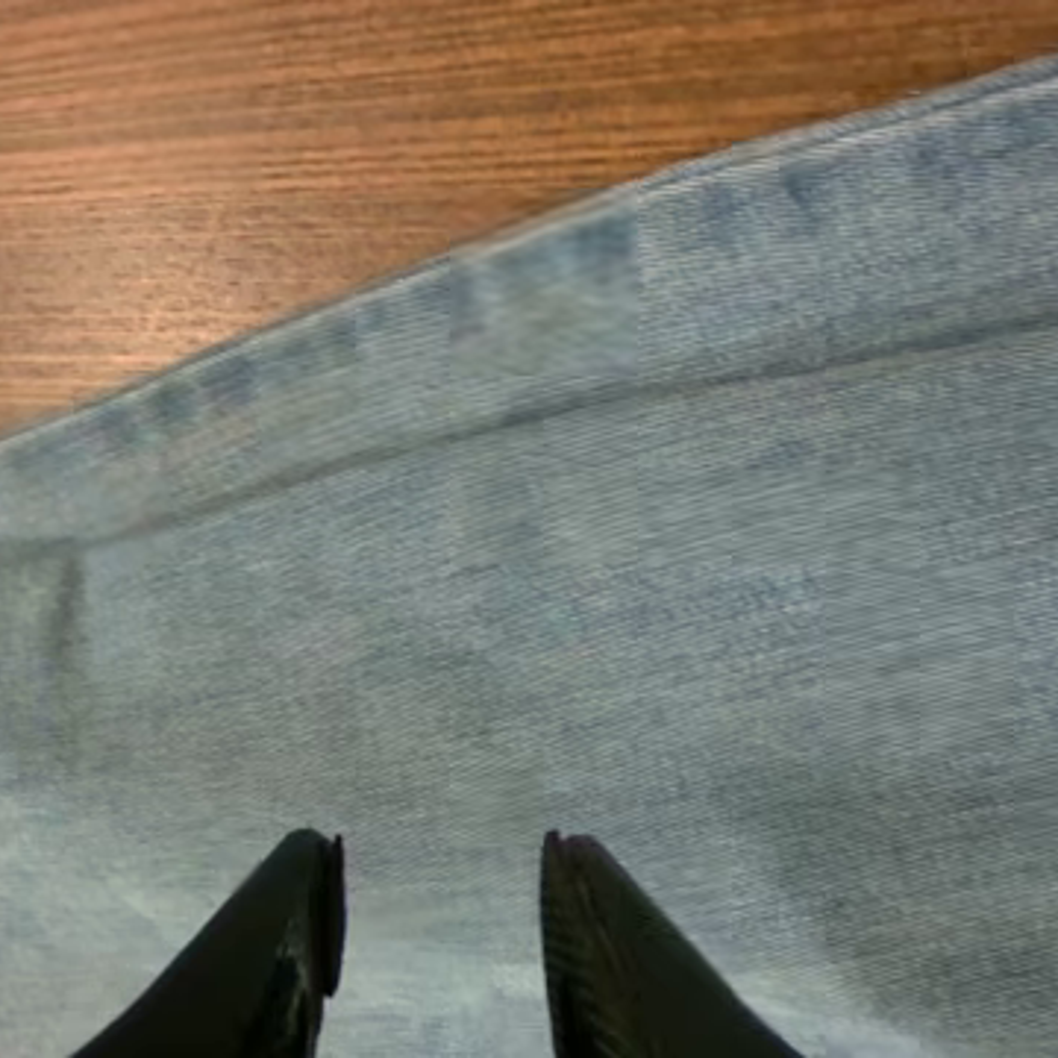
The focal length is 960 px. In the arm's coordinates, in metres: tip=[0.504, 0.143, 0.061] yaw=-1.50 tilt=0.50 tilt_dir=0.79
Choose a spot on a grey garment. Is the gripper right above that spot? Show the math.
Grey garment: at (774, 533)
Going straight down, the gripper lands at: (581, 709)
Offset right in the image ≈ 0.029 m
Offset up in the image ≈ 0.031 m
Image right, in the arm's axes = (cos(yaw), sin(yaw)) = (cos(-1.50), sin(-1.50)) = (0.071, -0.997)
Image up, in the arm's axes = (-sin(yaw), cos(yaw)) = (0.997, 0.071)
Move = offset right · image right + offset up · image up = 0.029 · (0.071, -0.997) + 0.031 · (0.997, 0.071) = (0.033, -0.027) m
New position = tip + move = (0.504, 0.143) + (0.033, -0.027) = (0.537, 0.116) m
Length of the move = √(0.033² + (-0.027)²) = 0.043 m
Lined up (within 0.02 m)? 0.043 ≥ 0.02, so no
